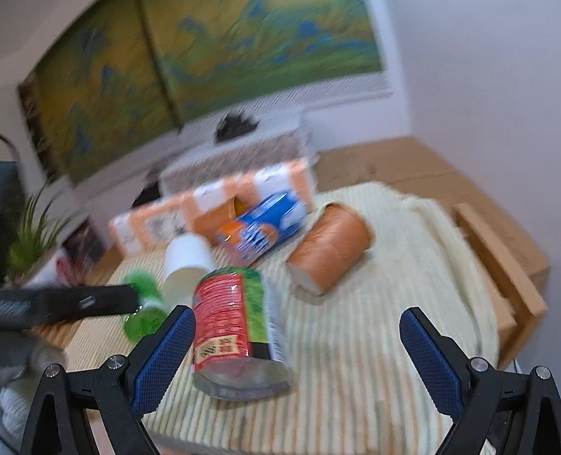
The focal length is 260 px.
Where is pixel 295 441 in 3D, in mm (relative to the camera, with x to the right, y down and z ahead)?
(9, 168, 152)

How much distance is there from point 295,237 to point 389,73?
160.7cm

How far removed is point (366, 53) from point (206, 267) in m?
1.707

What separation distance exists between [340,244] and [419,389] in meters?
0.163

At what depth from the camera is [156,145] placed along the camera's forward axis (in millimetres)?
1793

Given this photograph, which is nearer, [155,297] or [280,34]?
[155,297]

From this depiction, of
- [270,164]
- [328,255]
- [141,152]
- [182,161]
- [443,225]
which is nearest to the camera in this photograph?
[328,255]

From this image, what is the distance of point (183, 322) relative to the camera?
0.101m

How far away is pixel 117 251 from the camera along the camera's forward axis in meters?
1.403

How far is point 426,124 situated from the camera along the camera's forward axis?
1.261 meters

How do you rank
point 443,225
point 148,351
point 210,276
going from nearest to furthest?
point 148,351
point 210,276
point 443,225

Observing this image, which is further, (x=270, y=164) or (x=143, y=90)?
(x=143, y=90)

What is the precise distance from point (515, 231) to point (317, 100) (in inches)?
55.33

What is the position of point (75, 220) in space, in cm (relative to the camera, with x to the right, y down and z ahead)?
(-219.5, -9.1, 212.9)

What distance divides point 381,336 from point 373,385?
0.050 m

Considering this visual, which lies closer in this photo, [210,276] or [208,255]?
[210,276]

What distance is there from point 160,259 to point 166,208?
0.324 feet

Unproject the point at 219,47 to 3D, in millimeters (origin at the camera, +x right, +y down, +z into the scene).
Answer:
(-427, -1206, 1398)

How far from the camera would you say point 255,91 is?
1.569 metres

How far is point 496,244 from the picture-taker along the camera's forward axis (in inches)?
10.53

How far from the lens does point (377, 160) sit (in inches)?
54.48

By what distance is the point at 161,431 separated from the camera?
0.176 meters

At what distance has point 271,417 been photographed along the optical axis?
0.577 feet
